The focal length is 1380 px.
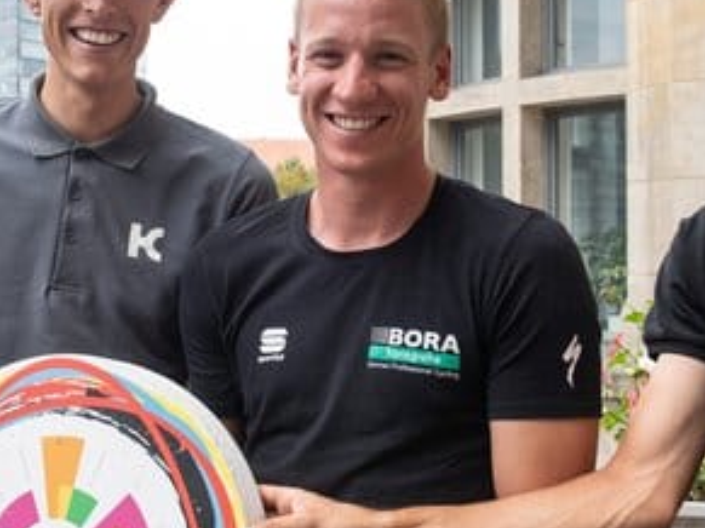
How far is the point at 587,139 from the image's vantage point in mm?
10807

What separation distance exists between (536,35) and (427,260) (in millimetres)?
8788

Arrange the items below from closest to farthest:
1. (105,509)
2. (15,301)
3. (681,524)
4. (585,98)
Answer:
(105,509) → (15,301) → (681,524) → (585,98)

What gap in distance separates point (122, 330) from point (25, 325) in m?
0.21

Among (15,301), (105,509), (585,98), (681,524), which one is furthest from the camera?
(585,98)

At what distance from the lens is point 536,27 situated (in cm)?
1083

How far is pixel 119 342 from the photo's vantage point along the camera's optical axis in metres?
2.73

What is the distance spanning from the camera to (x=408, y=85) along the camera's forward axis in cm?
231

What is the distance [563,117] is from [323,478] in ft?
29.2

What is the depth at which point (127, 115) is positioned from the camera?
9.73 ft

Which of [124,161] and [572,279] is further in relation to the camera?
[124,161]

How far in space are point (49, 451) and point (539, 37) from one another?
9.11m

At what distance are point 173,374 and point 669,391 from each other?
0.98 m

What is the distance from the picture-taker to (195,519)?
6.99 feet

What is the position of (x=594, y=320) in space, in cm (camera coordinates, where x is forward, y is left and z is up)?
(232, -40, -9)

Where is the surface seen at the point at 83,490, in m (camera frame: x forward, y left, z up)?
(2.17, 0.42, -0.36)

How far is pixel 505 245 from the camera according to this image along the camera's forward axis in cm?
228

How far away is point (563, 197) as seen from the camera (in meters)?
11.0

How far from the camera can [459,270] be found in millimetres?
2295

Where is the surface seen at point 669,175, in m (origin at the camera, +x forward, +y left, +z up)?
(9.47, -2.14, 0.60)

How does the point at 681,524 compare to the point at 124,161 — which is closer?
the point at 124,161

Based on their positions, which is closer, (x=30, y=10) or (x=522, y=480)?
(x=522, y=480)

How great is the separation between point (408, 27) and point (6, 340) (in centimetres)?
109
